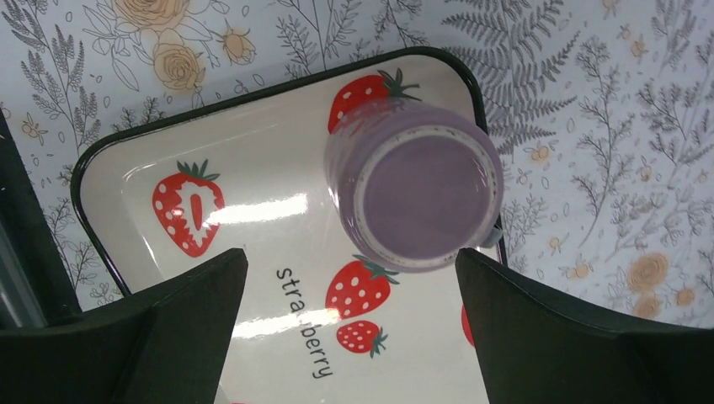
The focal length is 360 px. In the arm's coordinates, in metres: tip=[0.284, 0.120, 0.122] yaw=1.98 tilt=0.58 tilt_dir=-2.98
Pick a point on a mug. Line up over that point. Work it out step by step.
Mug: pixel (415, 170)
Going straight down, the gripper lands at: (346, 231)
Error right in the picture ≈ 0.032 m
Error up in the picture ≈ 0.028 m
Picture right, in the arm's axes = (cos(yaw), sin(yaw)) = (cos(1.98), sin(1.98)) = (-0.398, 0.917)
Picture up, in the arm's axes = (-sin(yaw), cos(yaw)) = (-0.917, -0.398)
Move = error right · picture right + error up · picture up = 0.032 · (-0.398, 0.917) + 0.028 · (-0.917, -0.398) = (-0.038, 0.018) m
Target = tip + move = (0.284, 0.120) + (-0.038, 0.018) = (0.246, 0.138) m
Length of the move = √((-0.038)² + 0.018²) = 0.042 m
Already lined up (within 0.02 m)? 0.042 ≥ 0.02, so no
